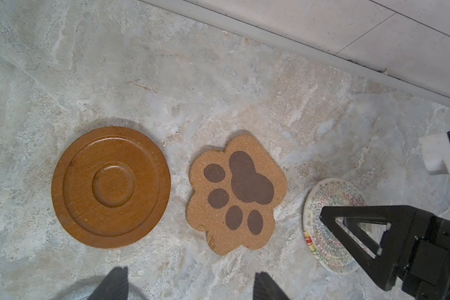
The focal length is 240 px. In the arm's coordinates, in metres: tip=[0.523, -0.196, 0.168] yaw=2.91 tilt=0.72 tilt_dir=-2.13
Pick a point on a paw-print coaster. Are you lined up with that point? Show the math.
Paw-print coaster: pixel (238, 180)
Going straight down, the gripper lands at: (146, 231)
Offset right in the picture ≈ 0.101 m
Offset up in the picture ≈ 0.047 m
Picture right, in the arm's axes = (cos(yaw), sin(yaw)) = (cos(2.91), sin(2.91)) = (-0.973, 0.230)
Picture up, in the arm's axes = (-sin(yaw), cos(yaw)) = (-0.230, -0.973)
Move = offset right · picture right + offset up · picture up = 0.101 · (-0.973, 0.230) + 0.047 · (-0.230, -0.973) = (-0.109, -0.023) m
Target = tip + move = (0.523, -0.196) + (-0.109, -0.023) = (0.414, -0.219) m
Length of the move = √((-0.109)² + (-0.023)²) = 0.111 m
Lined up (within 0.02 m)? 0.111 ≥ 0.02, so no
